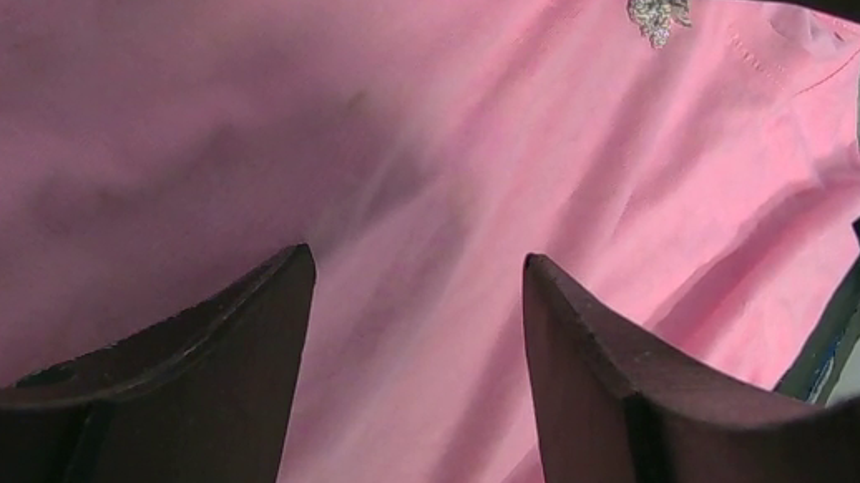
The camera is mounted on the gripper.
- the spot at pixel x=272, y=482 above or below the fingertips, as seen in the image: Below.
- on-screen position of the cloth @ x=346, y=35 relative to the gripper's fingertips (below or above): Above.
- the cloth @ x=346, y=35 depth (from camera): 14.6 centimeters.
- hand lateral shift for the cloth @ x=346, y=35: Left: 1.6 centimeters.
